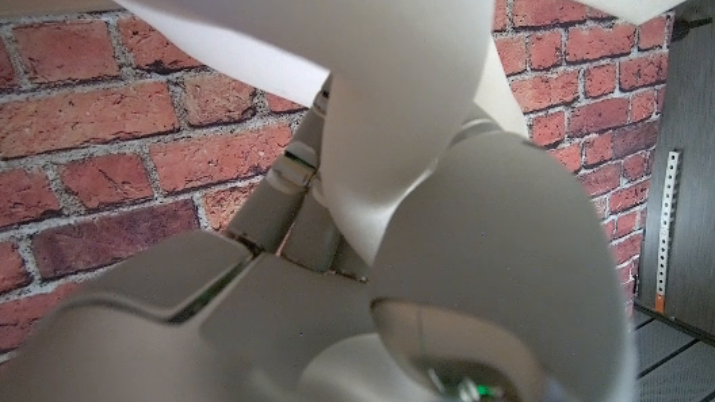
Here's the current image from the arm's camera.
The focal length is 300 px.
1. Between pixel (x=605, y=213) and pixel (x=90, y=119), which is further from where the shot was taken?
Pixel (x=605, y=213)
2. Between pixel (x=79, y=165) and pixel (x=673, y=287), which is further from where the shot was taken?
Pixel (x=673, y=287)
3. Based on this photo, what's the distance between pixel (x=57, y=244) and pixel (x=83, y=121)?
Around 14.4 centimeters
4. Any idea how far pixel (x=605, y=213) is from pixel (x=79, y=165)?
Around 98.0 centimeters
